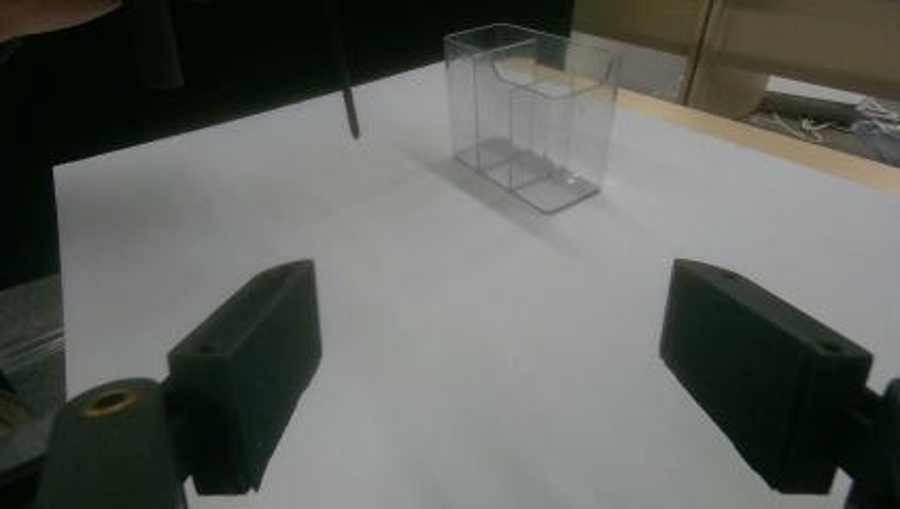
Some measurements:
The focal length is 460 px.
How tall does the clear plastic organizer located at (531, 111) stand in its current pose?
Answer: 0.097 m
